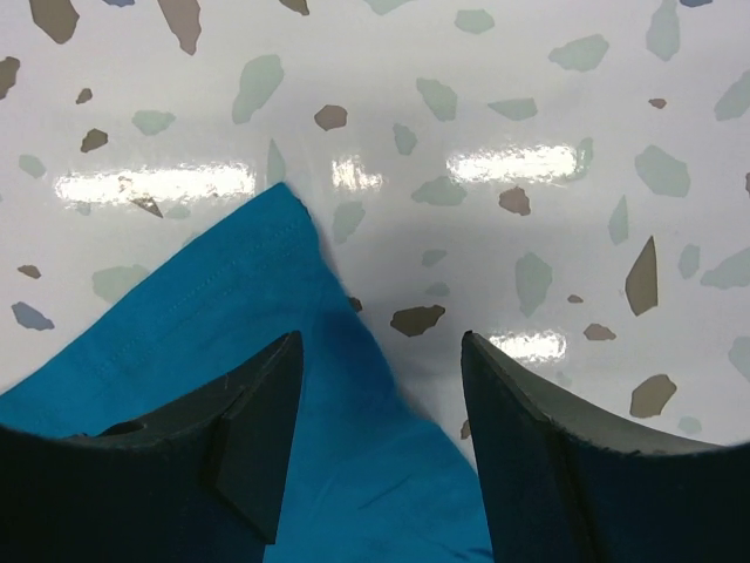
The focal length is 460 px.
- measured fingertip distance to the cloth located at 381,489: 6.9 cm.
